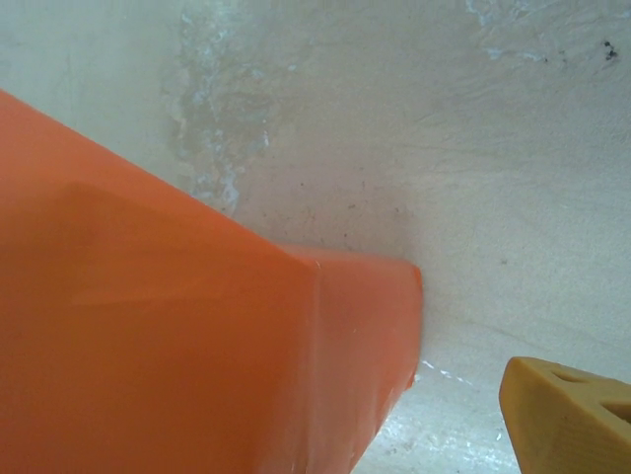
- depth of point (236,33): 26 cm
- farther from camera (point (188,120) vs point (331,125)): point (188,120)
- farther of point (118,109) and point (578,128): point (118,109)
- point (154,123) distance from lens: 29 cm
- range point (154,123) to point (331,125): 14 cm
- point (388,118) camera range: 22 cm
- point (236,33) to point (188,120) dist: 7 cm
